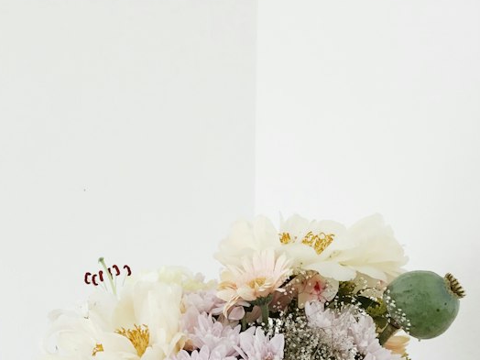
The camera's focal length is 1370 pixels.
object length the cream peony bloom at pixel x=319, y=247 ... 154 millimeters
